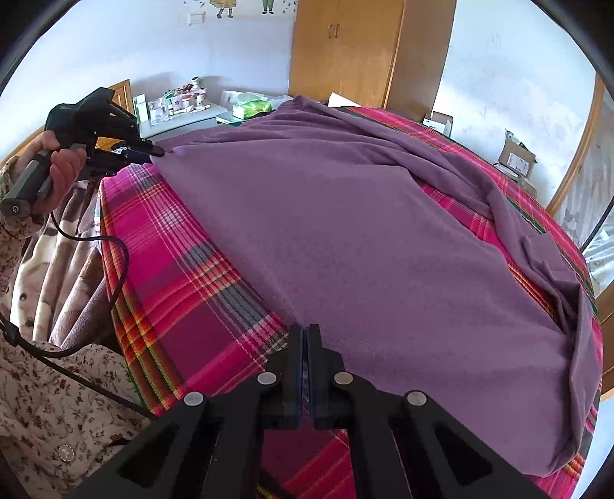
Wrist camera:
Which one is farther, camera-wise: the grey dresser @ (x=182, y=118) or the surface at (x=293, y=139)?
The grey dresser @ (x=182, y=118).

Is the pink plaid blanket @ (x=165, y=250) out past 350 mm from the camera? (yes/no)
no

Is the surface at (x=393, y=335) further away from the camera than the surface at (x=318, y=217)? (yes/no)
no

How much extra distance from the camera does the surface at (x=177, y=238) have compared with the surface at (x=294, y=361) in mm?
Something like 87 mm.

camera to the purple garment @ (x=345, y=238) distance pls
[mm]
Approximately 169 mm.

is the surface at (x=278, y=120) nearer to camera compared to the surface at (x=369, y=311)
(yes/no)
no

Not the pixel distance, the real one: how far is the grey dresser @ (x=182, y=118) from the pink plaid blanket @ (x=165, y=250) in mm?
Around 998 mm, point to point.

